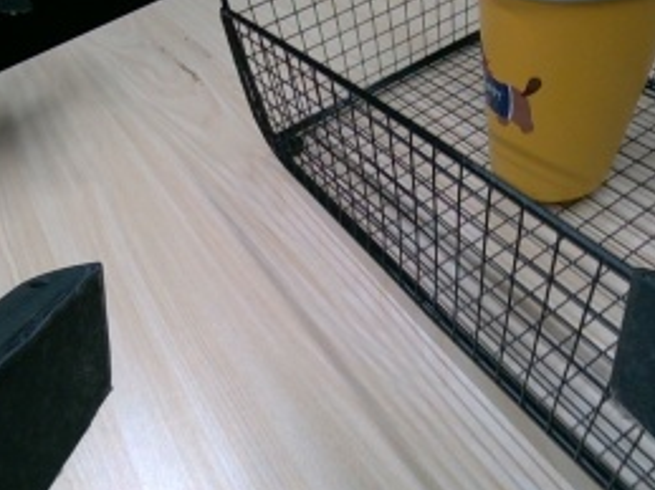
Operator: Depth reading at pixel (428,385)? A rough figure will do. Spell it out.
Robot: two hundred thirty-six millimetres
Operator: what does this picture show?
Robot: it shows a yellow cup in a black wire basket on a light wooden surface, seen between two dark gripper fingers.
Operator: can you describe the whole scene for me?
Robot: a black wire mesh basket sits on a pale wood-grain surface, with a yellow cup standing inside it. the cup has a small brown and blue cartoon-like design on its side. two dark gripper fingers poke in from the left and right edges.
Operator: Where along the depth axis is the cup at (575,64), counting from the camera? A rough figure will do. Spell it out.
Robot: two hundred fifteen millimetres
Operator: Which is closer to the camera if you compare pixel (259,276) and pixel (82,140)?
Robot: pixel (259,276)
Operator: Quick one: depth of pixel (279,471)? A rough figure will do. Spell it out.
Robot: two hundred twenty-three millimetres
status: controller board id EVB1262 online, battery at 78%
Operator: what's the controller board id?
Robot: it's EVB1262
